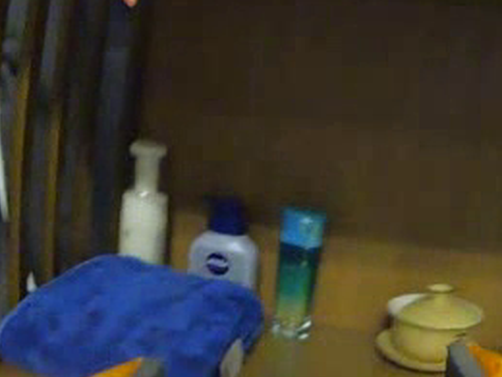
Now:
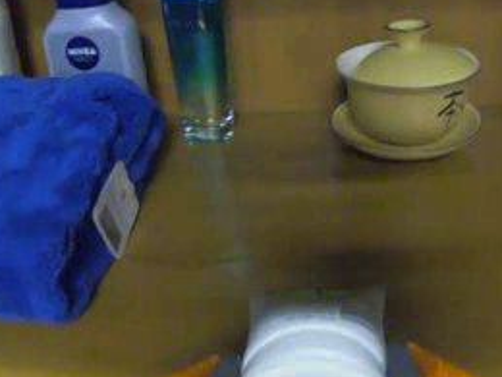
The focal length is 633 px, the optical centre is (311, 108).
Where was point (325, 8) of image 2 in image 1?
[389, 265]
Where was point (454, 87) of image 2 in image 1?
[462, 331]
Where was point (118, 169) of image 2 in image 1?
[237, 342]
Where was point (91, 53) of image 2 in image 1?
[223, 265]
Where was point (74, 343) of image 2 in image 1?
out of view
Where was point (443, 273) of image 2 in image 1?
out of view
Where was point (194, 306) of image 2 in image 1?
out of view
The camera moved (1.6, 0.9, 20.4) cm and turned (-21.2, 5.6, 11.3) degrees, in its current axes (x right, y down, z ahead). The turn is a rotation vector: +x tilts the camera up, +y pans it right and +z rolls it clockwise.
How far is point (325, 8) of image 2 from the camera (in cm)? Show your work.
Same point in image 1: (389, 265)
Lens distortion: too large to triangulate
Estimated depth ≈ 43.8 cm
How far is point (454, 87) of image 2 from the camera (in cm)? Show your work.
Same point in image 1: (462, 331)
Lens distortion: too large to triangulate
Estimated depth ≈ 35.4 cm
